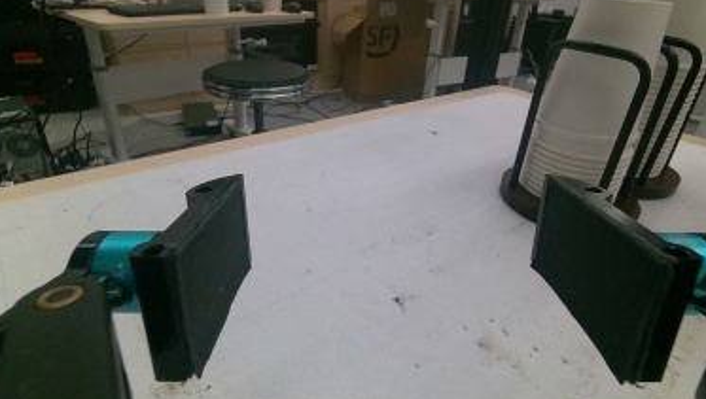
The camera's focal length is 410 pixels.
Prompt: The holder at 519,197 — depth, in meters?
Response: About 0.321m.

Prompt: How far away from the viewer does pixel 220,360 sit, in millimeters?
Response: 194mm or so.

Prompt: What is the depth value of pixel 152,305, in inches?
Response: The depth is 2.8in.

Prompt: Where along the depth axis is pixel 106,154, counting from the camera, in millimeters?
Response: The depth is 1737mm.

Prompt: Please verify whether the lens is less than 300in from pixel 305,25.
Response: Yes.

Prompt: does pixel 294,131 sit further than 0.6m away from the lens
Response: No.

